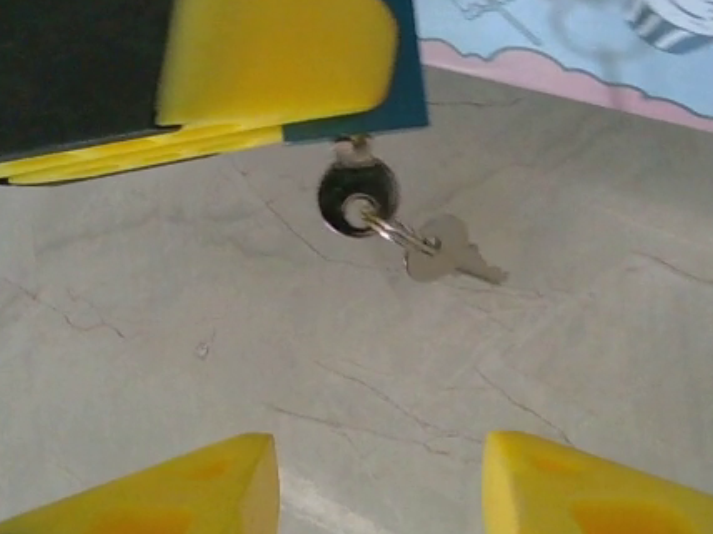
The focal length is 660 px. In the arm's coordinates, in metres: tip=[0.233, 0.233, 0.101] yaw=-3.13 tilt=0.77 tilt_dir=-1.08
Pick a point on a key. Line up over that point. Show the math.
Key: at (450, 252)
Where the gripper would land: (517, 415)
Error right in the picture ≈ -0.016 m
Error up in the picture ≈ 0.045 m
Picture right, in the arm's axes = (cos(yaw), sin(yaw)) = (cos(-3.13), sin(-3.13)) = (-1.000, -0.012)
Picture up, in the arm's axes = (-sin(yaw), cos(yaw)) = (0.012, -1.000)
Move = error right × picture right + error up × picture up = -0.016 × (-1.000, -0.012) + 0.045 × (0.012, -1.000) = (0.017, -0.045) m
Target = tip + move = (0.233, 0.233) + (0.017, -0.045) = (0.250, 0.188) m
Length of the move = √(0.017² + (-0.045)²) = 0.048 m
Lined up before the move (within 0.02 m)? 0.048 ≥ 0.02, so no
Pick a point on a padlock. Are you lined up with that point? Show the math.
Padlock: at (402, 110)
Where the gripper would land: (517, 415)
Error right in the picture ≈ 0.004 m
Error up in the picture ≈ 0.055 m
Picture right, in the arm's axes = (cos(yaw), sin(yaw)) = (cos(-3.13), sin(-3.13)) = (-1.000, -0.012)
Picture up, in the arm's axes = (-sin(yaw), cos(yaw)) = (0.012, -1.000)
Move = error right × picture right + error up × picture up = 0.004 × (-1.000, -0.012) + 0.055 × (0.012, -1.000) = (-0.003, -0.055) m
Target = tip + move = (0.233, 0.233) + (-0.003, -0.055) = (0.230, 0.178) m
Length of the move = √((-0.003)² + (-0.055)²) = 0.055 m
Lined up (within 0.02 m)? 0.055 ≥ 0.02, so no
